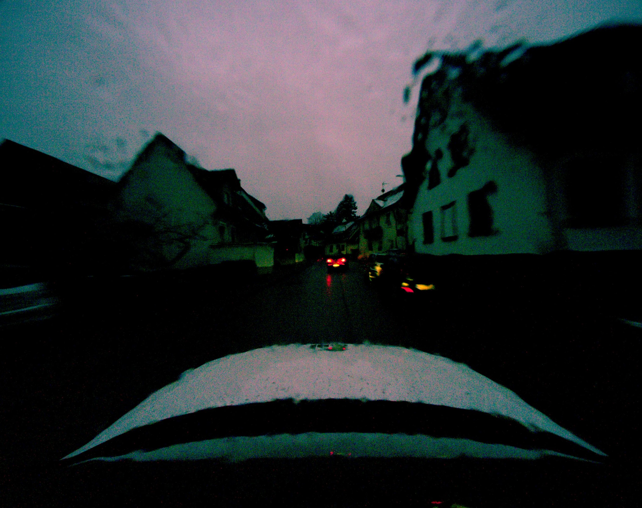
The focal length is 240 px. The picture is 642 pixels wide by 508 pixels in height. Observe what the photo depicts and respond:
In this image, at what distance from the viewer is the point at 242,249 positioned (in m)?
15.6

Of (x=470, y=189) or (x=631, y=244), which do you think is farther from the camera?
(x=470, y=189)

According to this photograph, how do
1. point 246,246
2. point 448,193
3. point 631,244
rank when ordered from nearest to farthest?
point 631,244 → point 448,193 → point 246,246

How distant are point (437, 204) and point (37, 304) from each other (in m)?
13.5

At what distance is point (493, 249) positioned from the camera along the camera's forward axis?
26.3 feet

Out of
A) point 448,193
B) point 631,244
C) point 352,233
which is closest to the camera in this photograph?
point 631,244

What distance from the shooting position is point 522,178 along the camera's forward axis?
6.64 meters

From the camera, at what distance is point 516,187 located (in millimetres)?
6875

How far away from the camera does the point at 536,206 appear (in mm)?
6278

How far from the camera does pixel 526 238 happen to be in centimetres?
658

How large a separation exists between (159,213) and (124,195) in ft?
8.83

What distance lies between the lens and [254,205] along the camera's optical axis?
109ft

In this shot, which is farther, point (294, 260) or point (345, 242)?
point (345, 242)

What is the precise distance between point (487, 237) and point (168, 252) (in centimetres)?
1794

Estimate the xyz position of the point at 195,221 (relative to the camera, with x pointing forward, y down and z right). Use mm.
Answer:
(16140, -2085, -8754)

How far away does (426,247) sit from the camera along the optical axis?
1350 cm

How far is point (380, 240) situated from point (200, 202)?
2393 cm

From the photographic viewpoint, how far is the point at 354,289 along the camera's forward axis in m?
9.79

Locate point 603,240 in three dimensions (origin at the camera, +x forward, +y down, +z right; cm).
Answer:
(618, -31, 717)

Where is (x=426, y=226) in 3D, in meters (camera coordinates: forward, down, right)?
(13.54, -1.45, 5.67)

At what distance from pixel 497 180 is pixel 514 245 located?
2112 millimetres

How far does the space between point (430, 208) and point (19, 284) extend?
1407 cm

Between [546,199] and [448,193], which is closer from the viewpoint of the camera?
[546,199]
